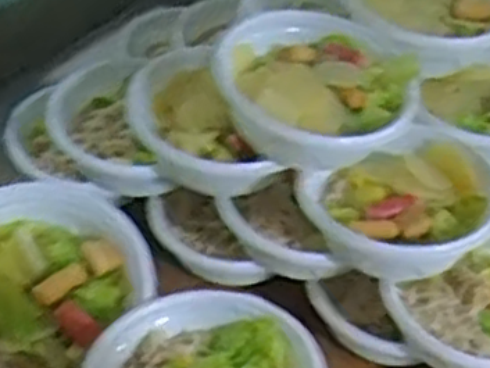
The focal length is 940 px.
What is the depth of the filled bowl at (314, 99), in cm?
80.0
